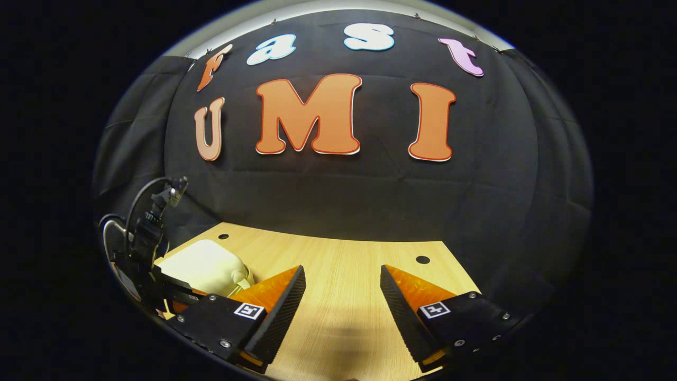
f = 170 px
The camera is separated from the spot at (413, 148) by four hundred forty millimetres.
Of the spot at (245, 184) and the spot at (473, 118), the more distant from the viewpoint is the spot at (245, 184).
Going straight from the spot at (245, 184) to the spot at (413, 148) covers five hundred eighty-six millimetres.
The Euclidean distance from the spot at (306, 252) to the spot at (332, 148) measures three hundred eighty-seven millimetres.
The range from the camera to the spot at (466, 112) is three hundred sixty-three millimetres.
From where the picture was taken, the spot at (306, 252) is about five hundred thirty-three millimetres away.
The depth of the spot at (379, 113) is four hundred eleven millimetres.
